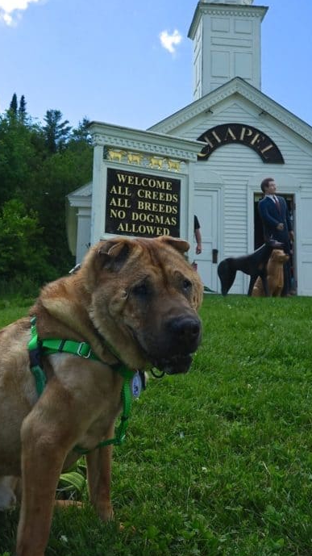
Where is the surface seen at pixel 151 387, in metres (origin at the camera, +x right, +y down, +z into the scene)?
(-0.04, 0.99, 5.21)

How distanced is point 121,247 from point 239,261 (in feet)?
39.7

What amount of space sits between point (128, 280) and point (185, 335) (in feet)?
1.17

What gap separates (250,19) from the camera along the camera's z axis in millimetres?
22771

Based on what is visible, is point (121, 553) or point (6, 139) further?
point (6, 139)

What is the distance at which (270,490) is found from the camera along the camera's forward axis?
10.7 feet

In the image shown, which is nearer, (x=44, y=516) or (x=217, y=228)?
(x=44, y=516)

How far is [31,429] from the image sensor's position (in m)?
2.29

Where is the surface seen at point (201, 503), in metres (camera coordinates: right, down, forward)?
(0.25, 1.25, 3.21)

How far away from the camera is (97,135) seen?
1286 centimetres

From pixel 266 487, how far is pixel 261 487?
3 cm

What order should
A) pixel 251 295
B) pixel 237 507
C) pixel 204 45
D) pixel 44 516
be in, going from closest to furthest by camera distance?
pixel 44 516 < pixel 237 507 < pixel 251 295 < pixel 204 45

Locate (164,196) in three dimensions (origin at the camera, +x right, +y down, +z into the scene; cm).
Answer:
(21, -195, 1356)

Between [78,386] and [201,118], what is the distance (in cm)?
1945

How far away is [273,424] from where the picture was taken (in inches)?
169

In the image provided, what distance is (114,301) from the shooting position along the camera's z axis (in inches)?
93.2

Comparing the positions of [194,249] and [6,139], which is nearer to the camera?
[194,249]

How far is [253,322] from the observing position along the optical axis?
854 centimetres

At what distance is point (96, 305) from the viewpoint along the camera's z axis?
2441mm

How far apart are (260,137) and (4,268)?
1741cm

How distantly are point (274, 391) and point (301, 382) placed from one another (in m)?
0.57

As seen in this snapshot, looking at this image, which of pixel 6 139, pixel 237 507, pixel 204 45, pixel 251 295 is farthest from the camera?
pixel 6 139

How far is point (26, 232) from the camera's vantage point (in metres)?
33.9
